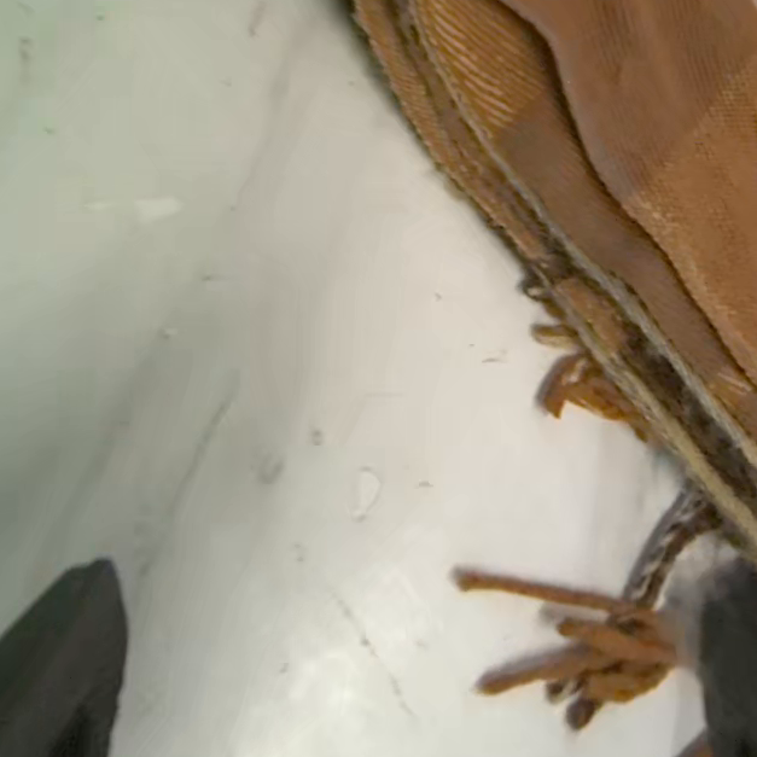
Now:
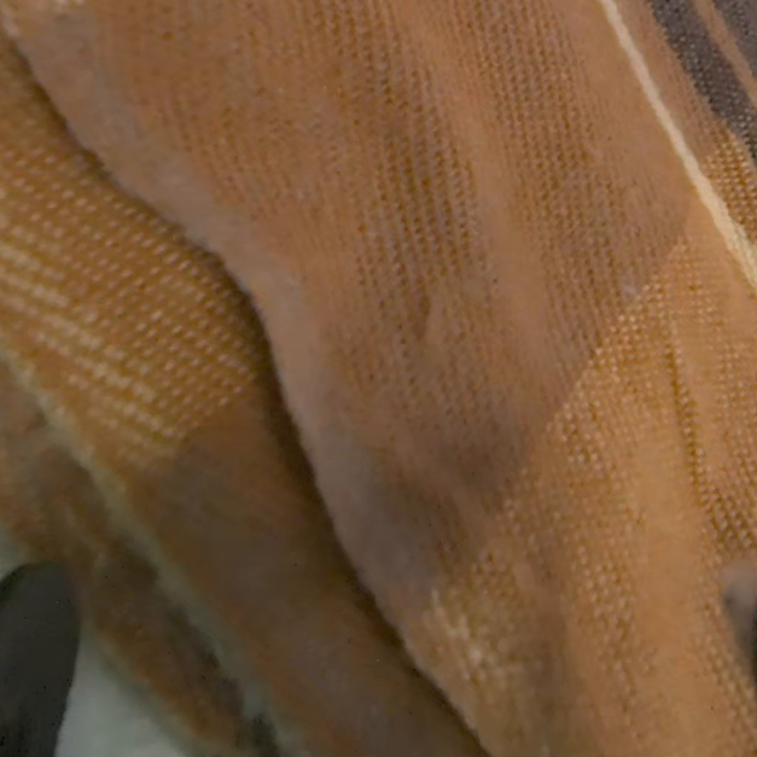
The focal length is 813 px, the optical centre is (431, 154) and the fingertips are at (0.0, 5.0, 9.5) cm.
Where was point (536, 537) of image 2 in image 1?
[683, 182]
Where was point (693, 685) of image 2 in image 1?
out of view
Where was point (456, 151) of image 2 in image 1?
out of view
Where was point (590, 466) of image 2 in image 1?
[710, 160]
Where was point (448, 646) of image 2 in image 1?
[642, 210]
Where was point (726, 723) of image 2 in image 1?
out of view
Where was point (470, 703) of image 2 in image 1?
[655, 232]
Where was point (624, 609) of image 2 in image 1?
[732, 225]
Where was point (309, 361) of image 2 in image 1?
[572, 87]
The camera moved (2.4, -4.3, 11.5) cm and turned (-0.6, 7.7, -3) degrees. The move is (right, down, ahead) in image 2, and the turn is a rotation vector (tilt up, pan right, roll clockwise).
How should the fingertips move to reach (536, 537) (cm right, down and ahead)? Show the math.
Same point in image 1: (683, 182)
Lens distortion: small
Corrected for the turn = (683, 182) rotated by (0.6, -7.7, 3) degrees = (566, 183)
Disparity in y = 183 - 537 = -354 px
Pixels from centre = 183 - 154 = 29 px
Depth = (focal length × move down - pixels from centre × move ahead) / disparity = (813 × (-4.3) - 29 × 11.5) / (-354) = (-3495.9 - 333.5) / (-354) = -3829.4 / (-354) = 10.8 cm
Right of the camera ≈ 1.4 cm
Down from the camera ≈ 4.8 cm
From the fingertips = (right, down, depth) - fingertips = (1.4, 4.8, 10.8) - (0.0, 5.0, 9.5) = (1.4, -0.2, 1.3) cm
Between the fingers? maybe
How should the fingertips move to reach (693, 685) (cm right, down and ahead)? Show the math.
Same point in image 1: out of view, so can't triangulate
Depth ≈ 12.0 cm
Right of the camera ≈ 3.9 cm
Down from the camera ≈ 7.4 cm
From the fingertips = (right, down, depth) - fingertips = (3.9, 7.4, 12.0) - (0.0, 5.0, 9.5) = (3.9, 2.4, 2.5) cm
Between the fingers? no
